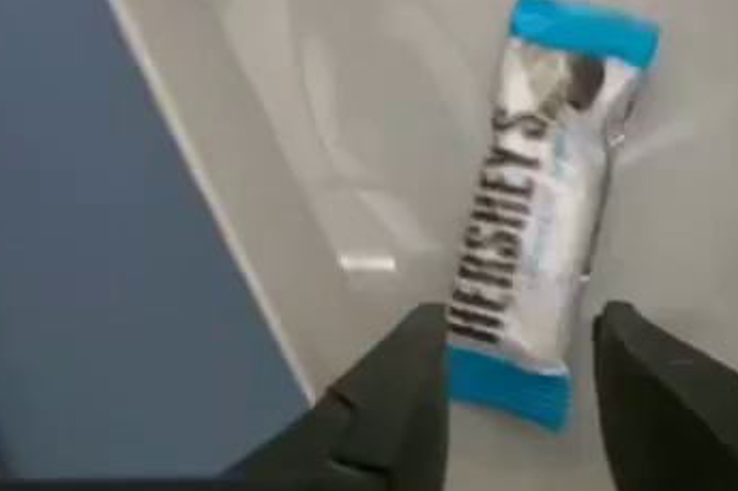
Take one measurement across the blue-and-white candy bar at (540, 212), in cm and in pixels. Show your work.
Actual size ~ 9.4 cm
Edge pixels: (493, 408), (590, 5)
Size in the image = sqrt((590 - 493)**2 + (408 - 5)**2) = 415 px
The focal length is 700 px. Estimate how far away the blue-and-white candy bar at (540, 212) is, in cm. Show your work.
Distance = focal length * actual size / size in the image = 700 * 9.4 / 415 = 15.9 cm
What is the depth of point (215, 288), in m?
0.163
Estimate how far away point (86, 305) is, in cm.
16.3
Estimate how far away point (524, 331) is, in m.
0.144
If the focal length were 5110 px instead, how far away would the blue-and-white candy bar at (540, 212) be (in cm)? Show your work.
Distance = focal length * actual size / size in the image = 5110 * 9.4 / 415 = 115.7 cm
